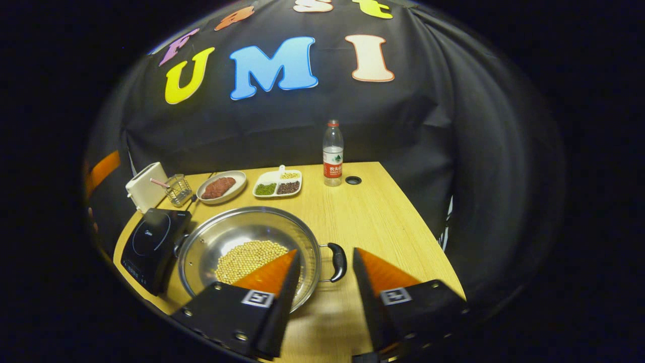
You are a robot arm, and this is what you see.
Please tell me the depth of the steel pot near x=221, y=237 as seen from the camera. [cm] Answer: I'd say 28 cm.
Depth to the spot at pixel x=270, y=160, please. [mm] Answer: Approximately 630 mm.
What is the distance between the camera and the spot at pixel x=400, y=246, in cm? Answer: 28 cm.
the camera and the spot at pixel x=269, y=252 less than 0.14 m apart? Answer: no
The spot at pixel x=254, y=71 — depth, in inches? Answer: It's 16 in away.
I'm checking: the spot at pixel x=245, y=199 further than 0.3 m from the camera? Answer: yes
